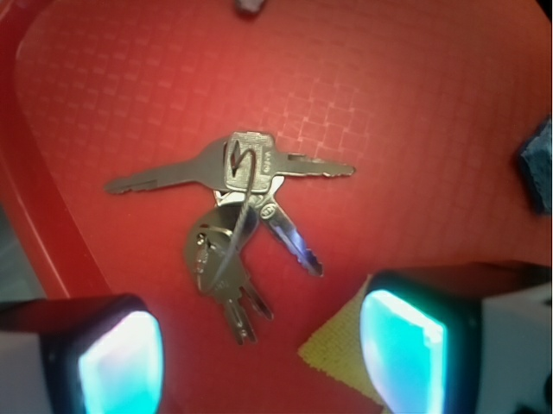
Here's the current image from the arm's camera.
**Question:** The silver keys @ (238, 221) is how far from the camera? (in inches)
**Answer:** 4 inches.

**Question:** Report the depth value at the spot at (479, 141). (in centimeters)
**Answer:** 11 centimeters or so.

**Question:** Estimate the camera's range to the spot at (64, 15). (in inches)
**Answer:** Estimated at 5 inches.

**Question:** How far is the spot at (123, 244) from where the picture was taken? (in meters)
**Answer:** I'd say 0.12 meters.

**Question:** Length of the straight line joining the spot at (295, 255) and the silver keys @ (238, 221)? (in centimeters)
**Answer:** Roughly 3 centimeters in a straight line.

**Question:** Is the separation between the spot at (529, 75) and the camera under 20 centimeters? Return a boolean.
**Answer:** true

